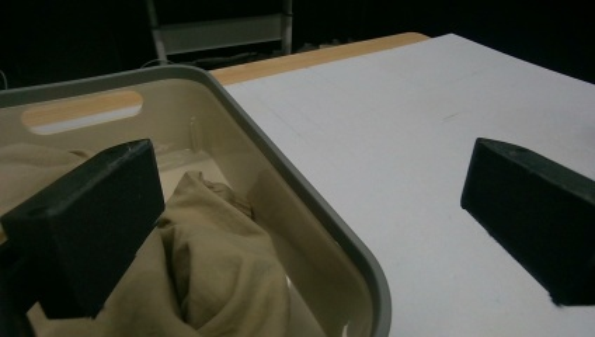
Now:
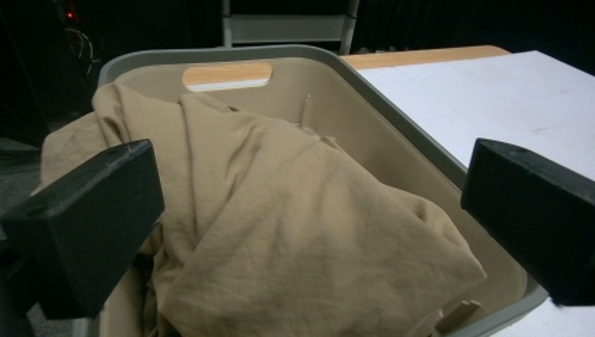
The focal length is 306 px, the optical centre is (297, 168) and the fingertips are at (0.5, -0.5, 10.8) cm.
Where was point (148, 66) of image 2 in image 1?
out of view
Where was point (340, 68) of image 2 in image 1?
[211, 86]
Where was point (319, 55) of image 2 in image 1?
[190, 74]
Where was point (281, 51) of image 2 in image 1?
[146, 75]
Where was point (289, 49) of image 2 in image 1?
[155, 72]
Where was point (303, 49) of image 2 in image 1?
[172, 70]
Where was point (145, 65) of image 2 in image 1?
out of view
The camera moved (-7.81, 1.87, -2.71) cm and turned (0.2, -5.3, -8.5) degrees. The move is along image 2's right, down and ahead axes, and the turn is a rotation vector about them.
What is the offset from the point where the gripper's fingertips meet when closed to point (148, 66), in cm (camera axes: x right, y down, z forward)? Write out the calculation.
Same point in image 1: out of view, so can't triangulate
Estimated depth ≈ 27.4 cm
Right of the camera ≈ -13.5 cm
Down from the camera ≈ -9.2 cm
Offset = (right, down, depth) − fingertips = (-13.5, -9.2, 27.4) − (0.5, -0.5, 10.8) = (-14.0, -8.7, 16.6) cm
Is that point where the fingertips would close? no
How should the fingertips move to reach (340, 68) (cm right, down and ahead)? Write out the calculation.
Same point in image 1: (211, 86)
Lens distortion: small
With the camera's turn undone = (211, 86) rotated by (-0.2, 5.3, 8.5) degrees = (253, 79)
Shift in x = 253 − 340 = -87 px
Pixels from centre = 253 − 297 = -44 px
Depth = (focal length × move right − pixels from centre × move ahead) / shift = (306 × (-7.81) − (-44) × (-2.71)) / (-87) = (-2389.86 − 119.24) / (-87) = -2509.1 / (-87) = 28.8 cm
Right of the camera ≈ 4.0 cm
Down from the camera ≈ -9.6 cm
Offset = (right, down, depth) − fingertips = (4.0, -9.6, 28.8) − (0.5, -0.5, 10.8) = (3.5, -9.1, 18.0) cm
Is that point where the fingertips would close? no
